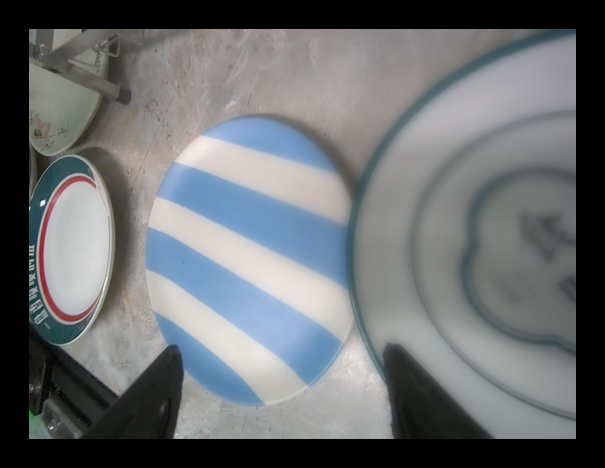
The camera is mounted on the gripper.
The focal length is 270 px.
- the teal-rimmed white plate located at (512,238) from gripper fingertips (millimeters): 135
